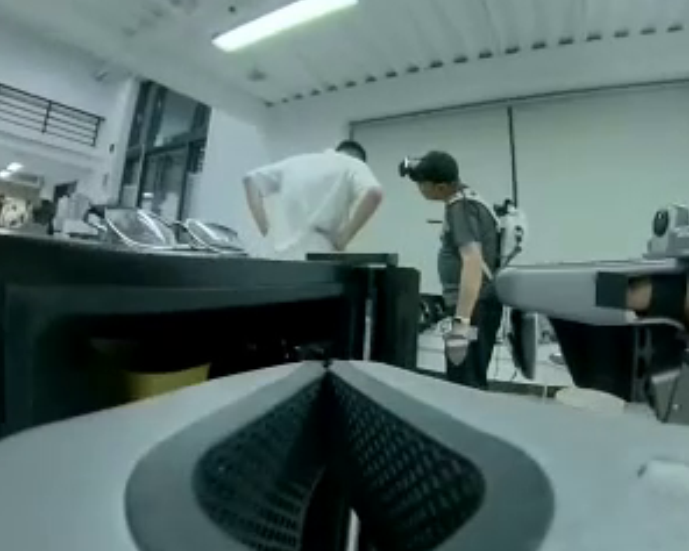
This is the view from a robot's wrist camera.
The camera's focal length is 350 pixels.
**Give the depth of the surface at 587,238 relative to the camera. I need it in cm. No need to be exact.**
267

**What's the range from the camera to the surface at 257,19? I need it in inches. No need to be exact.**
71

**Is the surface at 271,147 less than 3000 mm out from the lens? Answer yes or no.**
No.

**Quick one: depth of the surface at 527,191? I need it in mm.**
2889

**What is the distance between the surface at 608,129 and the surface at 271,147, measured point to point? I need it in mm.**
3618

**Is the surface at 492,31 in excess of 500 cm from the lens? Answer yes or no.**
No.

